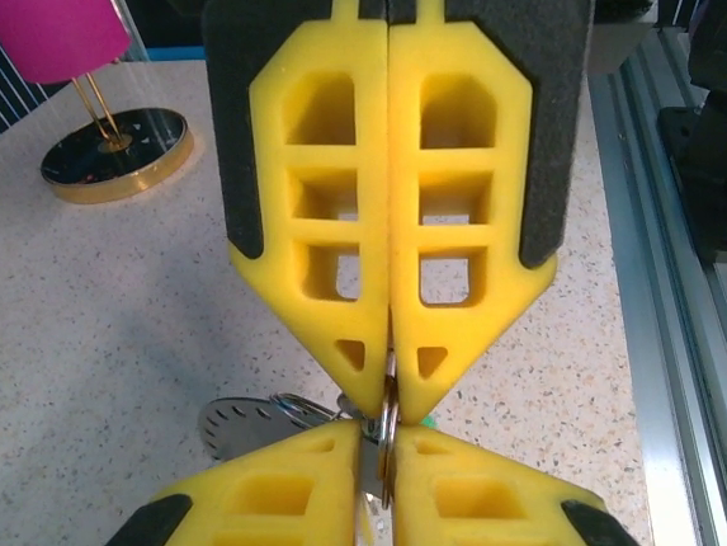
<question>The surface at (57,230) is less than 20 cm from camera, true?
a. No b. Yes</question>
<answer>a</answer>
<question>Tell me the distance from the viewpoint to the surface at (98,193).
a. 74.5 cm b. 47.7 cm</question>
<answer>b</answer>
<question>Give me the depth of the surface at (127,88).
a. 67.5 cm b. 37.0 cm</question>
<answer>a</answer>
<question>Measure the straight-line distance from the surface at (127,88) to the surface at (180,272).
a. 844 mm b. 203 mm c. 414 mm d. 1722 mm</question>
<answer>c</answer>
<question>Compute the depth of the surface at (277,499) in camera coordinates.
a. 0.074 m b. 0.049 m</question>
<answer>a</answer>
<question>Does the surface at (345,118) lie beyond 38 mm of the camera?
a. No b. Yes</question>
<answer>b</answer>
